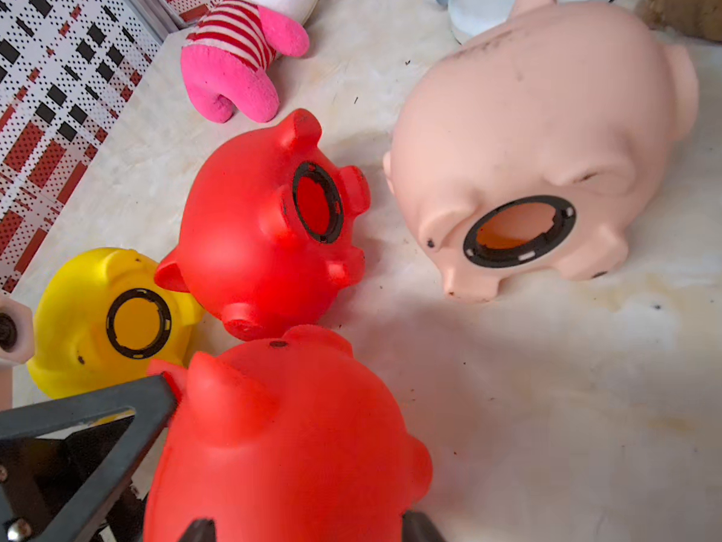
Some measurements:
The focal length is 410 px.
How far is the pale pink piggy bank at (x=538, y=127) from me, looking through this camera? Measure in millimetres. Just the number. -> 149
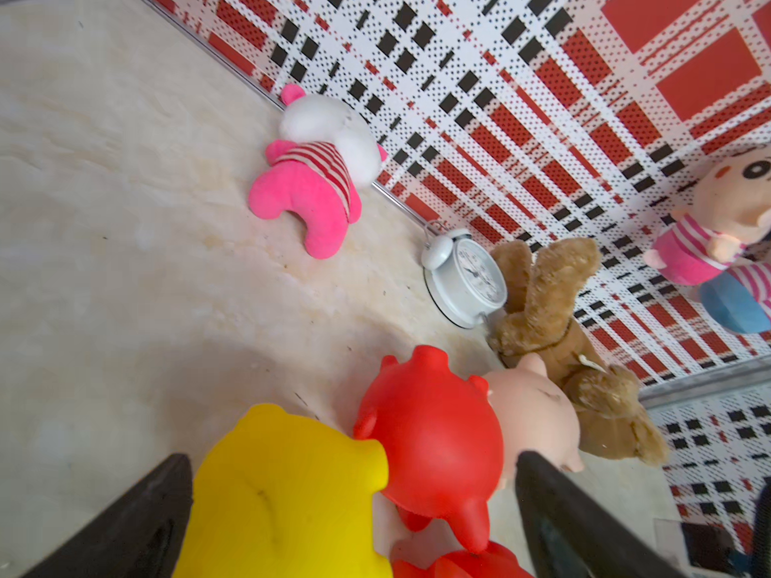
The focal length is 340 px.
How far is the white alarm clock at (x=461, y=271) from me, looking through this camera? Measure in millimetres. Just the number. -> 436
